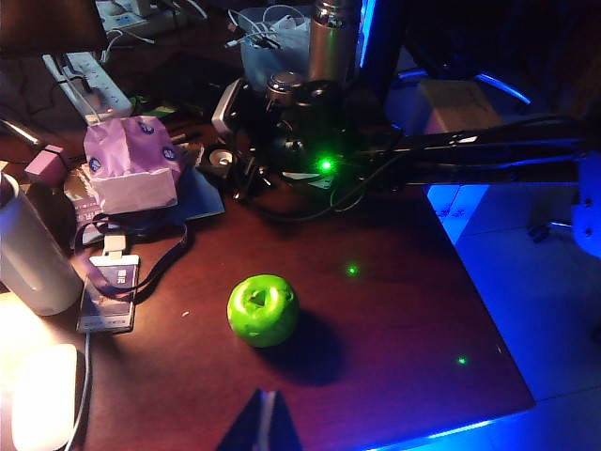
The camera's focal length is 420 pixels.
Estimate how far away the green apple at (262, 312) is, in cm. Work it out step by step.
True span ≈ 8.0 cm
Endpoints: (262, 274), (262, 347)
Apparent span = 347 - 274 = 73 px
Distance from the camera = focal length * true span / apparent span = 420 * 8.0 / 73 = 46.0 cm
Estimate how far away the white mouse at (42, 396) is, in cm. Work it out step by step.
True span ≈ 6.4 cm
Endpoints: (13, 396), (74, 398)
Apparent span = sqrt((74 - 13)^2 + (398 - 396)^2) = 61 px
Distance from the camera = focal length * true span / apparent span = 420 * 6.4 / 61 = 44.1 cm
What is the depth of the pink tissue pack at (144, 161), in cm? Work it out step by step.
True span ≈ 12.6 cm
Endpoints: (89, 170), (182, 156)
Apparent span = sqrt((182 - 89)^2 + (170 - 156)^2) = 94 px
Distance from the camera = focal length * true span / apparent span = 420 * 12.6 / 94 = 56.3 cm
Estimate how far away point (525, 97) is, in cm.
200.0
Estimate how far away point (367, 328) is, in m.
0.53
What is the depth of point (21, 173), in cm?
64.5
